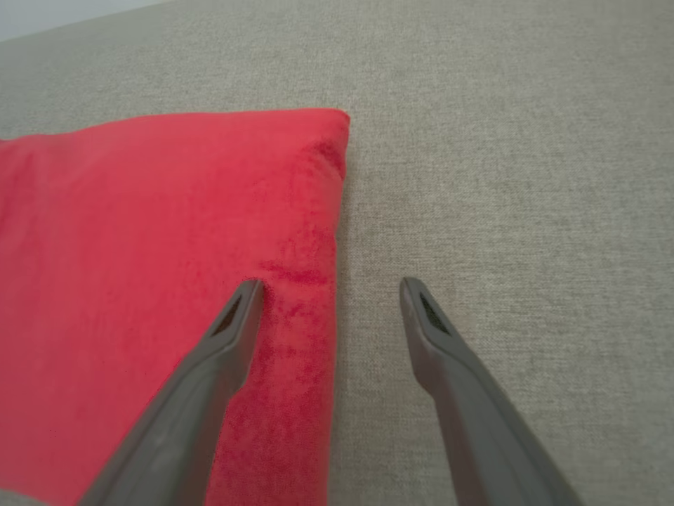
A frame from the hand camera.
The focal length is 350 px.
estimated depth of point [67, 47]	31 cm
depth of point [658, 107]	16 cm
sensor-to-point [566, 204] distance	14 cm
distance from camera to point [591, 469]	10 cm
